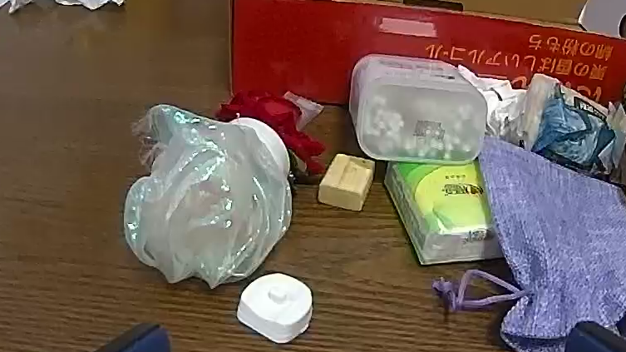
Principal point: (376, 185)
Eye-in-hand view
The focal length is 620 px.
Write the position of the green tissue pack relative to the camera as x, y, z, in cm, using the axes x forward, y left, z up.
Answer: (28.4, -3.5, -1.6)
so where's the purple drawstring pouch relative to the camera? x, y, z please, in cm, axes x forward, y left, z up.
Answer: (27.1, -9.3, -3.5)
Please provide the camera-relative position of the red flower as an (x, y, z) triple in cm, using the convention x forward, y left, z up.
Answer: (30.7, 4.5, 3.0)
